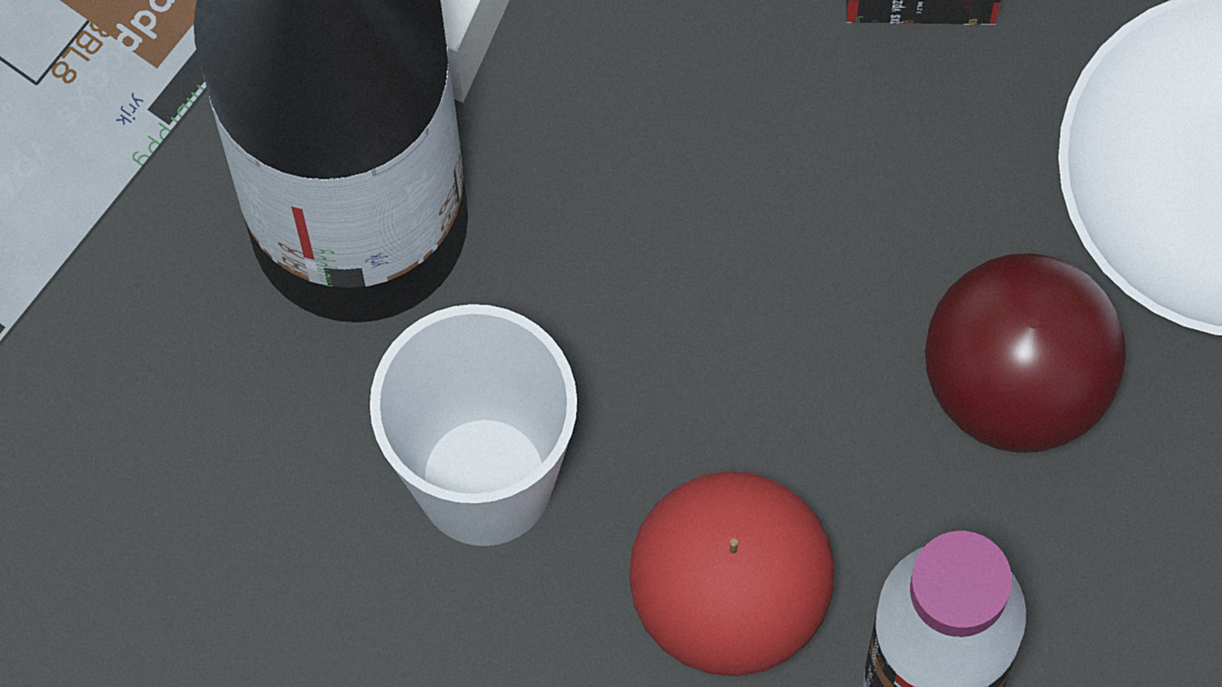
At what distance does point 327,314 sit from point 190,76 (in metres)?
0.97

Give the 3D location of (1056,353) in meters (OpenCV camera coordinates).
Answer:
(0.145, 0.003, 1.402)

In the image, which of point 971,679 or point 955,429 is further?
point 955,429

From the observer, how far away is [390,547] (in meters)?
1.45

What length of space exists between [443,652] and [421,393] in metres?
0.09

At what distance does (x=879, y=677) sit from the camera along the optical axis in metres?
1.38

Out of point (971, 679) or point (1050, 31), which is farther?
point (1050, 31)

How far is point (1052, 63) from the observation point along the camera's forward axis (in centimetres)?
150.0

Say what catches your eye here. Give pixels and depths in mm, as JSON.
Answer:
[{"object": "cup", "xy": [475, 419], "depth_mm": 1458}, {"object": "ball", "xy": [1025, 353], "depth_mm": 1401}]

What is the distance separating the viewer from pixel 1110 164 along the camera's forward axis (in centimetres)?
147.9

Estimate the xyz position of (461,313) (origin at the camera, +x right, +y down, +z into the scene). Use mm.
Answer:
(-48, -10, 1376)

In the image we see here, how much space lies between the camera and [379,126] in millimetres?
1300

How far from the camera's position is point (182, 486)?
145.8 centimetres

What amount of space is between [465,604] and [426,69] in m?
0.22

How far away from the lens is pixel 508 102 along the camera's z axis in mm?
1497

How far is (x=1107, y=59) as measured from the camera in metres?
1.47
